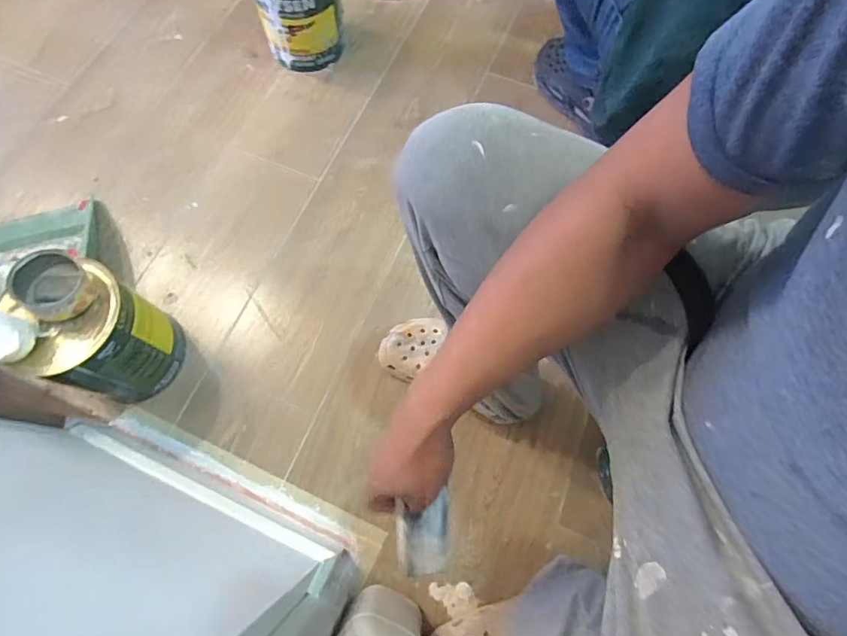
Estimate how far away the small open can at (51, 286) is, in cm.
60.6
